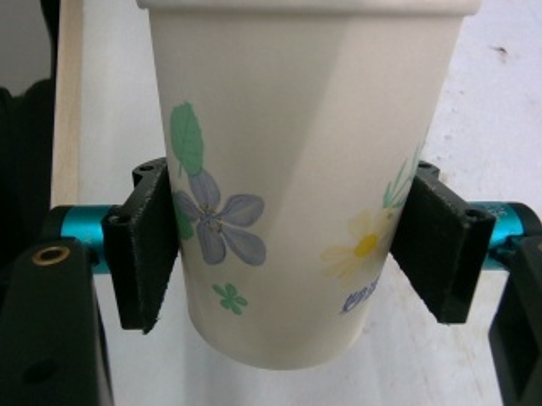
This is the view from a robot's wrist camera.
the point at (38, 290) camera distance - 5.9 centimetres
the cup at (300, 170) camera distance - 6.9 centimetres
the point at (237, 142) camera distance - 6.8 centimetres
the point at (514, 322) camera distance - 7.3 centimetres
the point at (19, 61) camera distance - 89.0 centimetres
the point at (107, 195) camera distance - 16.6 centimetres
